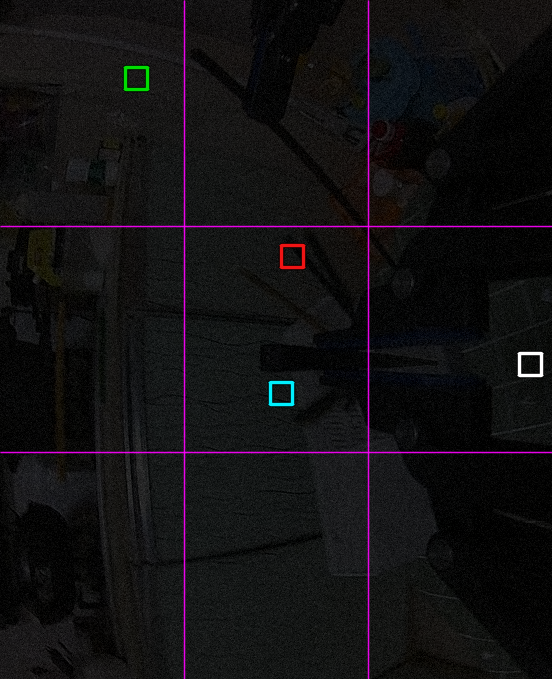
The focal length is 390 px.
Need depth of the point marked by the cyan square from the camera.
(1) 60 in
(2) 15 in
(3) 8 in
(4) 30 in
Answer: (4) 30 in
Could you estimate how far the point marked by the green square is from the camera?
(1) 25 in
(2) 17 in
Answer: (1) 25 in
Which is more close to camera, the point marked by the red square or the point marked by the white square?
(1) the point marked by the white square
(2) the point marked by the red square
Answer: (1) the point marked by the white square
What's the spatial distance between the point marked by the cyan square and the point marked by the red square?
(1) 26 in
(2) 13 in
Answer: (2) 13 in
